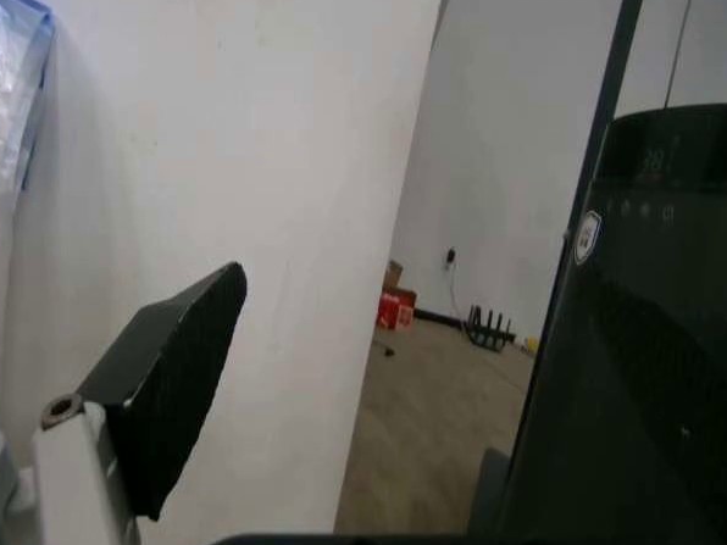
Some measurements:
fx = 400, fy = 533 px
How far away from the viewer does the spot at pixel (610, 182) sit? Report lengths in feet. Leave out the unit.
Answer: 1.3
What's the range from the camera to the spot at pixel (550, 204)? Report lengths in feet. Leave out the unit.
Answer: 9.2
How distant is the spot at pixel (234, 77) from the spot at pixel (521, 149)? Report lengths in feet. Leave out the unit.
Answer: 8.7
Find the distance between the spot at pixel (450, 106) and the spot at pixel (610, 182). Report lengths in feet. Leave out the unit.
Answer: 7.6
what is distance of the spot at pixel (254, 340) to the camera
Report lengths in feet. Leave out the unit.
Answer: 1.4
